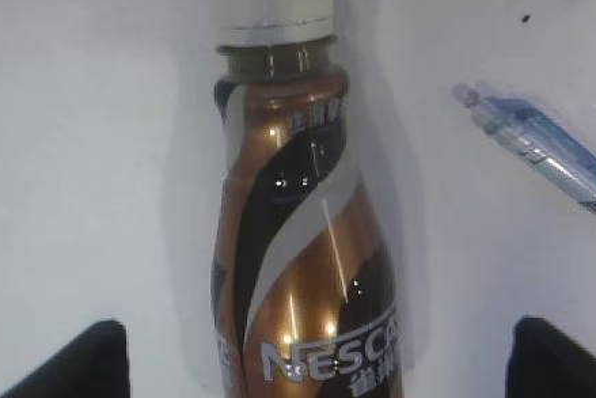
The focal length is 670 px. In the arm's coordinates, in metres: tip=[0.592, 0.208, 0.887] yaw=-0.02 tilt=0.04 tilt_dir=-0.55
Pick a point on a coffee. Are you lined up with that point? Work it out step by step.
Coffee: pixel (303, 321)
Going straight down, the gripper lands at: (309, 222)
Gap right in the image ≈ -0.002 m
Gap up in the image ≈ -0.026 m
Image right, in the arm's axes = (cos(yaw), sin(yaw)) = (cos(-0.02), sin(-0.02)) = (1.000, -0.020)
Image up, in the arm's axes = (-sin(yaw), cos(yaw)) = (0.020, 1.000)
Move = gap right × image right + gap up × image up = -0.002 × (1.000, -0.020) + (-0.026) × (0.020, 1.000) = (-0.003, -0.026) m
Target = tip + move = (0.592, 0.208) + (-0.003, -0.026) = (0.589, 0.182) m
Length of the move = √((-0.003)² + (-0.026)²) = 0.026 m
Lined up (within 0.02 m)? 0.026 ≥ 0.02, so no
